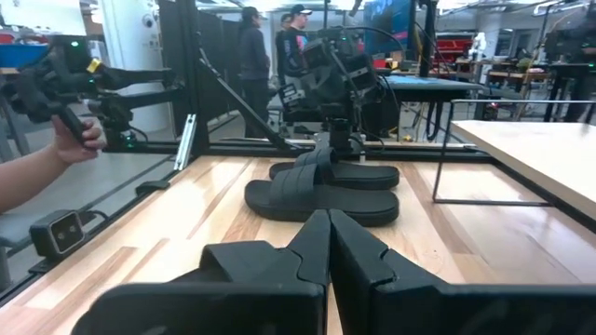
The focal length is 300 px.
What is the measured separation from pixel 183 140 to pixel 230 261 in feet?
1.695

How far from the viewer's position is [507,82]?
4.245 metres

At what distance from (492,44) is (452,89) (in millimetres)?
3991

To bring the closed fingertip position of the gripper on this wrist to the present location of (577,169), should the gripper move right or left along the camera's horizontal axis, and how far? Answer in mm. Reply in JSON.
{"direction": "right", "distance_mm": 244}

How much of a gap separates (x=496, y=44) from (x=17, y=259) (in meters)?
5.212

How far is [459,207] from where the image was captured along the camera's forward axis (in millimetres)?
518

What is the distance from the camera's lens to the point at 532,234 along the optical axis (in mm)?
439

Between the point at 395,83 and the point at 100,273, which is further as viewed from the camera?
the point at 395,83

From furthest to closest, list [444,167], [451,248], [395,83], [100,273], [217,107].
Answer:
[395,83] → [217,107] → [444,167] → [451,248] → [100,273]

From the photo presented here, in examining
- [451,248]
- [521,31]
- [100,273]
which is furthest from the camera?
[521,31]

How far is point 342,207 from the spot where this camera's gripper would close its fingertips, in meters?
0.364

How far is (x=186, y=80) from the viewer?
0.715m

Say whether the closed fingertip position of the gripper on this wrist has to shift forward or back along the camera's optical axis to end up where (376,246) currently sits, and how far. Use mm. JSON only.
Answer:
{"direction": "back", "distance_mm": 34}

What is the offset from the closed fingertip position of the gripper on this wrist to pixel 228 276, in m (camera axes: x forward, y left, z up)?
(0.160, 0.073, -0.077)

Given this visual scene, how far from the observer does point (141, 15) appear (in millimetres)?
3376

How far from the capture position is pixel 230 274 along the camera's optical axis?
269 millimetres

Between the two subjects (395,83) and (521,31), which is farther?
(521,31)

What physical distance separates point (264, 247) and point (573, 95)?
4958mm

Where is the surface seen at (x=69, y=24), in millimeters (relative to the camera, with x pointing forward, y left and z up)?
(3079, 2359, 1502)

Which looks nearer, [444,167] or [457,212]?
[457,212]

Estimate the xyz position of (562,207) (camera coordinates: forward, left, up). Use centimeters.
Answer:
(51.6, -45.5, -6.5)

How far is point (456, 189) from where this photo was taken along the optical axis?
1.944 feet

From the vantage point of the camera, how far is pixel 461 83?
1166mm

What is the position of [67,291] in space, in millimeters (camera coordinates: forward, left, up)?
(334, 258, -136)

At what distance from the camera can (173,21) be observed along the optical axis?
672mm

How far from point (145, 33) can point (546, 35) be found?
489.9 centimetres

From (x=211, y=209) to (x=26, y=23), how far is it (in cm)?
363.1
